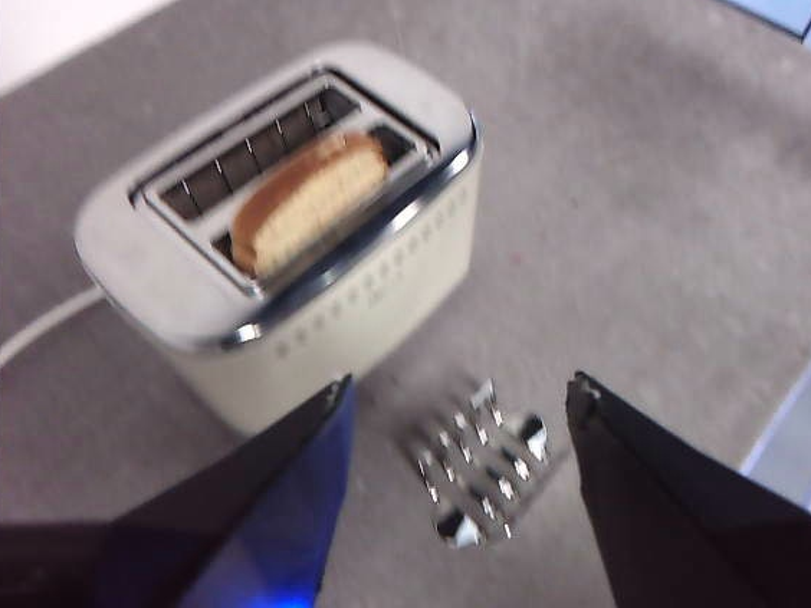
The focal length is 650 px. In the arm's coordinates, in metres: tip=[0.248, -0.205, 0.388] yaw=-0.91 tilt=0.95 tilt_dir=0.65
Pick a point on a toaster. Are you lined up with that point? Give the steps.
Toaster: at (334, 286)
Where the gripper would land if lowered straight down: below the image
Gap right in the image: about -0.073 m
Gap up in the image: about 0.154 m
Image right, in the arm's axes = (cos(yaw), sin(yaw)) = (cos(-0.91), sin(-0.91)) = (0.614, -0.790)
Image up, in the arm's axes = (-sin(yaw), cos(yaw)) = (0.790, 0.614)
Move = gap right * image right + gap up * image up = -0.073 * (0.614, -0.790) + 0.154 * (0.790, 0.614) = (0.077, 0.152) m
New position = tip + move = (0.248, -0.205) + (0.077, 0.152) = (0.325, -0.053) m
Distance to move = sqrt(0.077^2 + 0.152^2) = 0.170 m
Lined up (within 0.02 m)? 0.170 >= 0.02, so no
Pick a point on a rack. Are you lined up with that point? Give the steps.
Rack: at (478, 462)
Where the gripper would land if lowered straight down: below the image
Gap right in the image: about 0.017 m
Gap up in the image: about 0.105 m
Image right, in the arm's axes = (cos(yaw), sin(yaw)) = (cos(-0.91), sin(-0.91)) = (0.614, -0.790)
Image up, in the arm's axes = (-sin(yaw), cos(yaw)) = (0.790, 0.614)
Move = gap right * image right + gap up * image up = 0.017 * (0.614, -0.790) + 0.105 * (0.790, 0.614) = (0.093, 0.051) m
New position = tip + move = (0.248, -0.205) + (0.093, 0.051) = (0.341, -0.154) m
Distance to move = sqrt(0.093^2 + 0.051^2) = 0.106 m
Lined up (within 0.02 m)? 0.106 >= 0.02, so no
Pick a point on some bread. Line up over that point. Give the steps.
Bread: at (307, 201)
Where the gripper would land if lowered straight down: below the image
Gap right in the image: about -0.084 m
Gap up in the image: about 0.180 m
Image right, in the arm's axes = (cos(yaw), sin(yaw)) = (cos(-0.91), sin(-0.91)) = (0.614, -0.790)
Image up, in the arm's axes = (-sin(yaw), cos(yaw)) = (0.790, 0.614)
Move = gap right * image right + gap up * image up = -0.084 * (0.614, -0.790) + 0.180 * (0.790, 0.614) = (0.091, 0.177) m
New position = tip + move = (0.248, -0.205) + (0.091, 0.177) = (0.339, -0.028) m
Distance to move = sqrt(0.091^2 + 0.177^2) = 0.199 m
Lined up before the move (within 0.02 m)? 0.199 >= 0.02, so no
